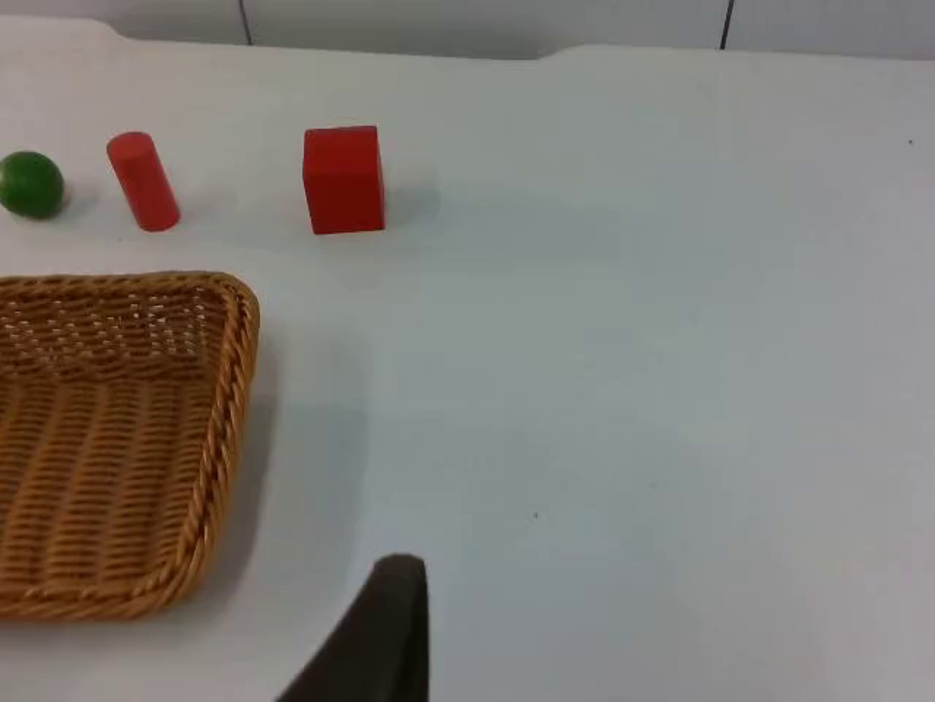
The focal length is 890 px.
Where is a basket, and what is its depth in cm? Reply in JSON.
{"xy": [227, 397], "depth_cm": 42.0}
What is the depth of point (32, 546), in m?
0.435
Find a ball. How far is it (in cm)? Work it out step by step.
Pixel: (29, 185)
Edge pixels: (32, 151), (32, 220)
Apparent span = 220 − 151 = 69 px
True span ≈ 4.5 cm
Depth = focal length × true span / apparent span = 890 × 4.5 / 69 = 58.0 cm
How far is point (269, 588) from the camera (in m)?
0.425
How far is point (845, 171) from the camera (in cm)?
61.3
